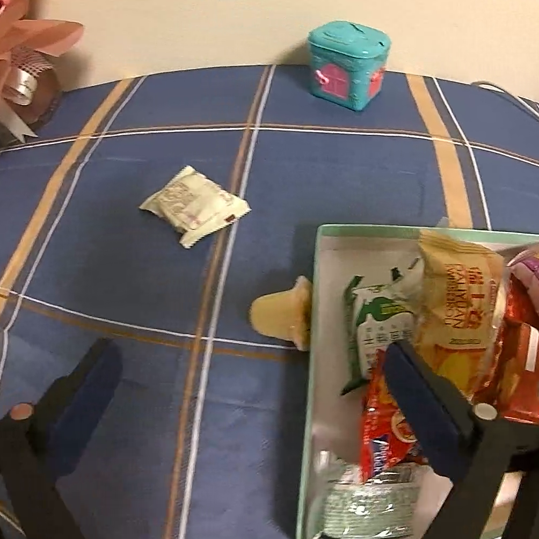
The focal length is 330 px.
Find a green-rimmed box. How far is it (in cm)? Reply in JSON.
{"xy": [369, 250], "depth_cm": 24.5}
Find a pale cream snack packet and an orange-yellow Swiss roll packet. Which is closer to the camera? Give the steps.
Pale cream snack packet: pixel (190, 202), depth ≈ 27.8 cm
Orange-yellow Swiss roll packet: pixel (461, 311), depth ≈ 13.8 cm
Depths: 13.8 < 27.8
Answer: orange-yellow Swiss roll packet
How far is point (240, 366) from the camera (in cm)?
22.1
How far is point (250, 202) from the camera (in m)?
0.289
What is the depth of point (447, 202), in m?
0.266
